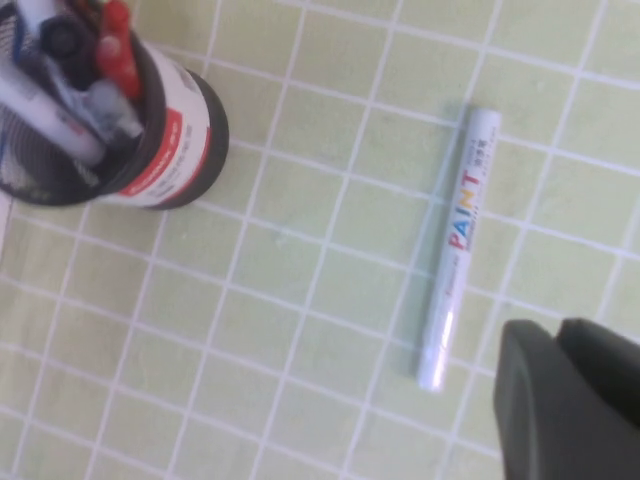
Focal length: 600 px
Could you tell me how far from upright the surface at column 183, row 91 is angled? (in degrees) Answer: 2°.
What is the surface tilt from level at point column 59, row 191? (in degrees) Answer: 50°.
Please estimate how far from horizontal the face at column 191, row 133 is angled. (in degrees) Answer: 90°.
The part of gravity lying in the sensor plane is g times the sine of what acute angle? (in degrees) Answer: 11°.
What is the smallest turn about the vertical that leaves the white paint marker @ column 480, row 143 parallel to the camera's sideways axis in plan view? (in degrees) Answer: 79°.
